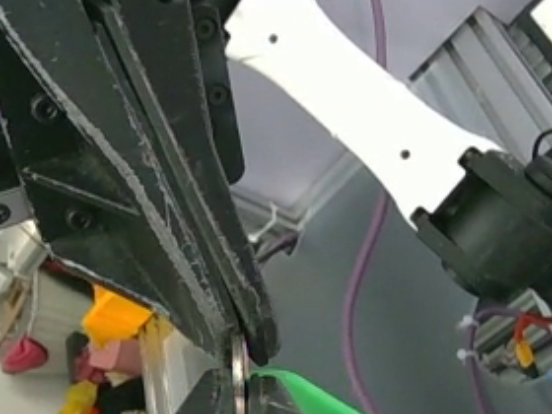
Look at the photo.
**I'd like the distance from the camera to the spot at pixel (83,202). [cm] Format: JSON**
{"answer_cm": 19.2}

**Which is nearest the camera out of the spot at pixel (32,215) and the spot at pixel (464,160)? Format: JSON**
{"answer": "spot at pixel (32,215)"}

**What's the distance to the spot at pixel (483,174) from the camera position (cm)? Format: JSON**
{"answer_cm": 45.1}

